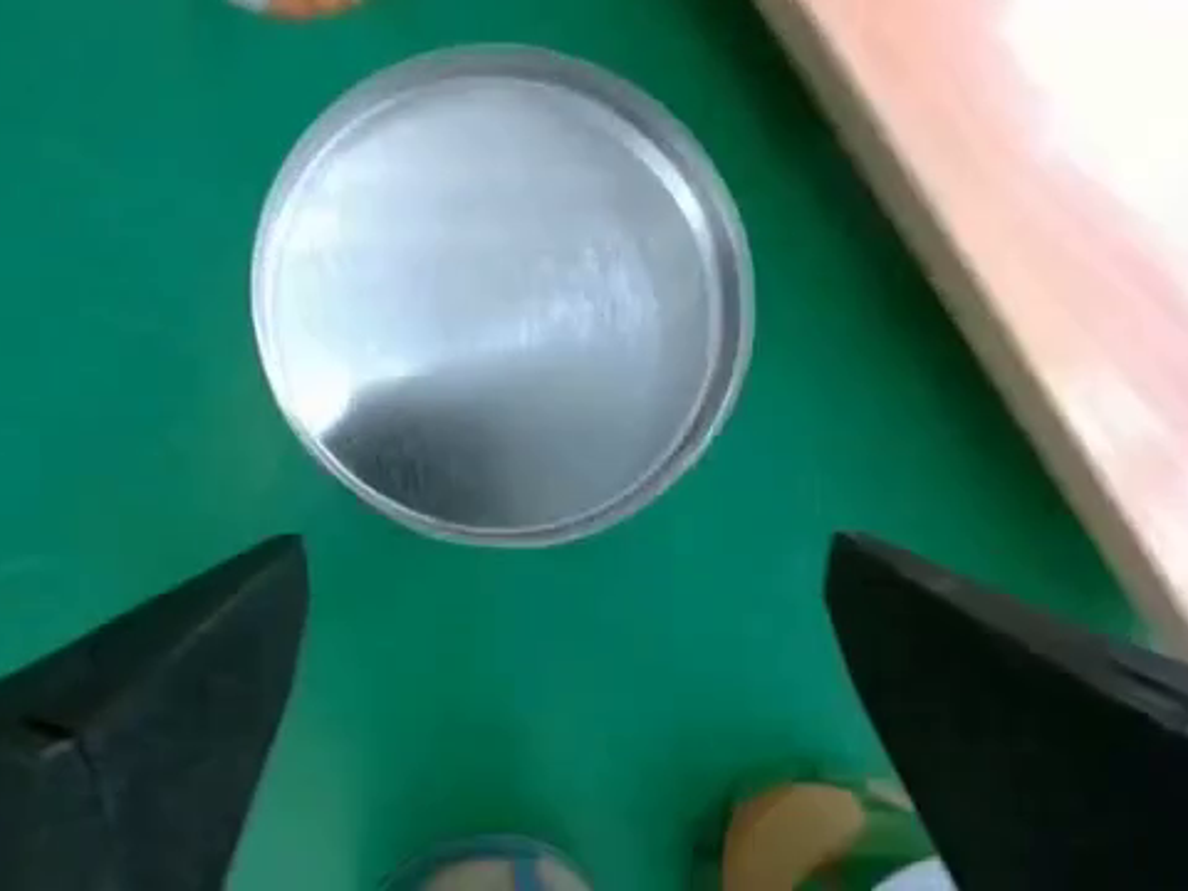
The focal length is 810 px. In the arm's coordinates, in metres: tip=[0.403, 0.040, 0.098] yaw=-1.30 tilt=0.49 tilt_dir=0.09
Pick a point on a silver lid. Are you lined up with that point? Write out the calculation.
Silver lid: at (501, 268)
Spot straight below the gripper: (514, 564)
Error right in the picture ~ -0.011 m
Error up in the picture ~ 0.043 m
Picture right, in the arm's axes = (cos(yaw), sin(yaw)) = (cos(-1.30), sin(-1.30)) = (0.267, -0.964)
Picture up, in the arm's axes = (-sin(yaw), cos(yaw)) = (0.964, 0.267)
Move = error right * picture right + error up * picture up = -0.011 * (0.267, -0.964) + 0.043 * (0.964, 0.267) = (0.039, 0.022) m
Target = tip + move = (0.403, 0.040) + (0.039, 0.022) = (0.442, 0.062) m
Length of the move = sqrt(0.039**2 + 0.022**2) = 0.045 m
Lined up (within 0.02 m)? 0.045 >= 0.02, so no
